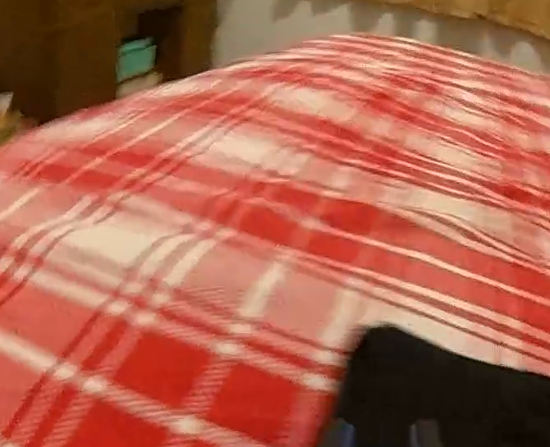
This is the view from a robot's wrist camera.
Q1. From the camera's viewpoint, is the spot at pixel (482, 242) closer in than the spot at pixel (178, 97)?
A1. Yes.

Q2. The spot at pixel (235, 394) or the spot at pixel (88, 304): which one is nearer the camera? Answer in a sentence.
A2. Depth-wise, of the spot at pixel (235, 394) and the spot at pixel (88, 304), the nearer is the spot at pixel (235, 394).

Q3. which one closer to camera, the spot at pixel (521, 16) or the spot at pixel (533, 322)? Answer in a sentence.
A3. Of the two, the spot at pixel (521, 16) and the spot at pixel (533, 322), the one nearest the camera is the spot at pixel (533, 322).

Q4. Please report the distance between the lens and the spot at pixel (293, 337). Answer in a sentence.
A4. The distance between the lens and the spot at pixel (293, 337) is 20.5 cm.

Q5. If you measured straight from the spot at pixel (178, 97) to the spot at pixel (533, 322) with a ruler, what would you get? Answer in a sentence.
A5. In the real scene, the spot at pixel (178, 97) and the spot at pixel (533, 322) are separated by 38.7 cm, point to point.

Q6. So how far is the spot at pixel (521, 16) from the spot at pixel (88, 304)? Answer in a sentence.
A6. The distance of the spot at pixel (521, 16) from the spot at pixel (88, 304) is about 221.4 cm.

